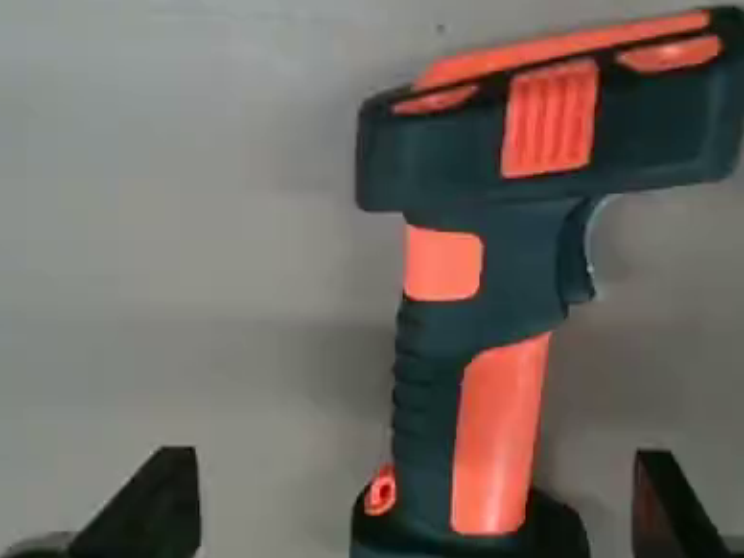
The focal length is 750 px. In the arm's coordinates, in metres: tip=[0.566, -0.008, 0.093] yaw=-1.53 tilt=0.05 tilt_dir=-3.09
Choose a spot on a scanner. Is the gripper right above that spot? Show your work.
Scanner: at (532, 305)
Going straight down, the gripper lands at: (434, 361)
Gap right in the picture ≈ 0.028 m
Gap up in the picture ≈ 0.018 m
Picture right, in the arm's axes = (cos(yaw), sin(yaw)) = (cos(-1.53), sin(-1.53)) = (0.041, -0.999)
Picture up, in the arm's axes = (-sin(yaw), cos(yaw)) = (0.999, 0.041)
Move = gap right × picture right + gap up × picture up = 0.028 × (0.041, -0.999) + 0.018 × (0.999, 0.041) = (0.019, -0.027) m
Goal = tip + move = (0.566, -0.008) + (0.019, -0.027) = (0.585, -0.035) m
Distance to move = √(0.019² + (-0.027)²) = 0.033 m
Lined up (within 0.02 m)? 0.033 ≥ 0.02, so no
